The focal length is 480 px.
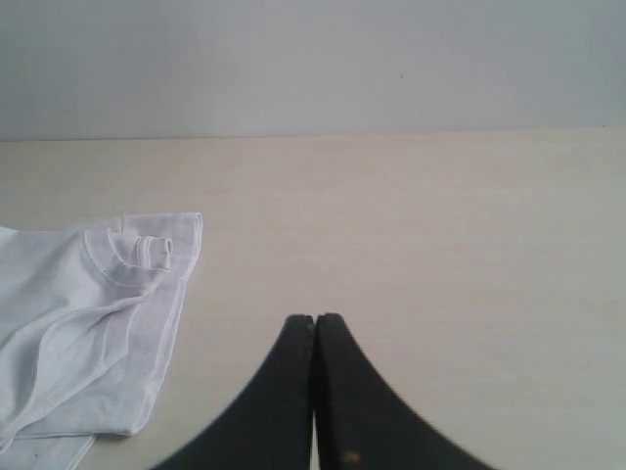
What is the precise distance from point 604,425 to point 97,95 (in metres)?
0.654

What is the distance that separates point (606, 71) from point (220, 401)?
1.943ft

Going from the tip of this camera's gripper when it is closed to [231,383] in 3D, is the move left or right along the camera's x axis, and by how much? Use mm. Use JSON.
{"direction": "left", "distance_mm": 56}

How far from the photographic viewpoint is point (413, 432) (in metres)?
0.069

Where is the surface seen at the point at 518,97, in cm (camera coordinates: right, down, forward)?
(26.9, -15.7, 63.0)

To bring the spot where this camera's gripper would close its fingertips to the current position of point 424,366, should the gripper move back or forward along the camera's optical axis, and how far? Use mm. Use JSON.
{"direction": "forward", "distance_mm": 216}

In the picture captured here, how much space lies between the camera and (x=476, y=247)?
0.450 meters

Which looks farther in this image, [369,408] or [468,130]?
[468,130]

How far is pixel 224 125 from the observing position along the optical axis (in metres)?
0.675

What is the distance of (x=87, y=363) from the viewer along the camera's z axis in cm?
33.3

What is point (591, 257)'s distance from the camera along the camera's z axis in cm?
43.0

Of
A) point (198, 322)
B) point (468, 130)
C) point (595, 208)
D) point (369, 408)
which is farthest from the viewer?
point (468, 130)

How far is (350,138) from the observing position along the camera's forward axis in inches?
26.20

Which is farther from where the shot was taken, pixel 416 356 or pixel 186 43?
pixel 186 43

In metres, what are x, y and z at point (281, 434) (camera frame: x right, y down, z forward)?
(-0.004, 0.030, 0.068)

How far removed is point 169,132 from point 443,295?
462 mm

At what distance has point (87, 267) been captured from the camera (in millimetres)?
398

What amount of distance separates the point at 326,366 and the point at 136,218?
41.1cm

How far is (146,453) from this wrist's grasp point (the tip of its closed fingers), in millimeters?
224

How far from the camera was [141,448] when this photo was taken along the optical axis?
0.293 metres

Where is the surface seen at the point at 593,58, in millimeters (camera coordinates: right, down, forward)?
(342, -194, 590)

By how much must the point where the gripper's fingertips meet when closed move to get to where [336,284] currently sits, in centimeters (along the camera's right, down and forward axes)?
(2.0, 2.3, 29.2)

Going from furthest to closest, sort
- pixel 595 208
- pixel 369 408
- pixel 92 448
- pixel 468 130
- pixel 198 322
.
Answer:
pixel 468 130, pixel 595 208, pixel 198 322, pixel 92 448, pixel 369 408

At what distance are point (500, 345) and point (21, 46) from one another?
641 mm

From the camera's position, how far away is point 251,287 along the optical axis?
0.413 metres

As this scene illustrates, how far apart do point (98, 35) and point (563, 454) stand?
628 mm

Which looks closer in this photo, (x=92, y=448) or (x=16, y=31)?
(x=92, y=448)
